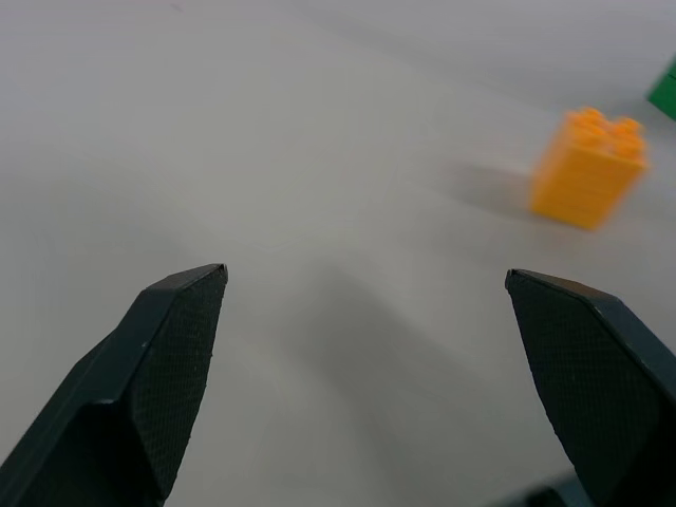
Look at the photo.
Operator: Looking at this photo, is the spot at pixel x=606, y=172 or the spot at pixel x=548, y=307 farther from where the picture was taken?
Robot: The spot at pixel x=606, y=172.
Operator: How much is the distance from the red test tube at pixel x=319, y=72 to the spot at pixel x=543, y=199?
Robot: Red test tube not visible.
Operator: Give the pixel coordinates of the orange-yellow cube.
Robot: x=588, y=169
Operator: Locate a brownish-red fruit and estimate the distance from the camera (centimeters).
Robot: Not in view.
